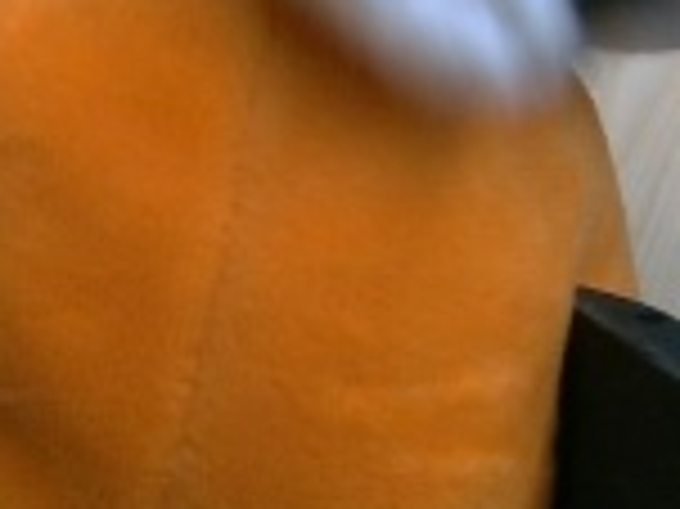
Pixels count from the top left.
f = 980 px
> Range to pixel (222,398)? I need it in m.
0.07
> Check: pixel (168,105) nearer than 0.042 m to camera?
Nope.
> What's the distance from my viewpoint to pixel (137,155)? I need it in m.
0.08
> How far into the scene is pixel (389,277), counting from the camera? I need it in m.
0.08
> What's the range from the camera to pixel (542,313)? I need it in m.
0.09
> What distance is pixel (159,403) from the camera at? I need it in m.
0.07
> How much distance separates the camera from pixel (218,110)? I need it in m.
0.08
